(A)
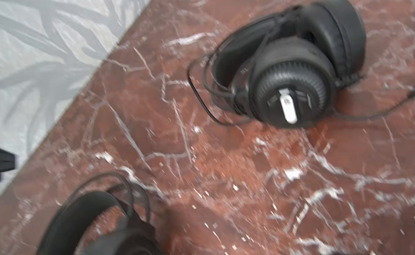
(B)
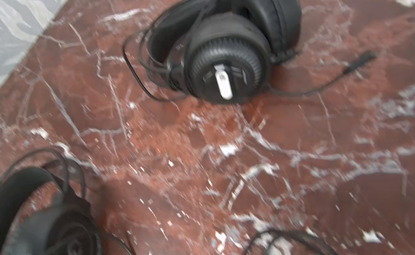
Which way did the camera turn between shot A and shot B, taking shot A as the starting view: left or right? right
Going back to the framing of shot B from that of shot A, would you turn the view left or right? right
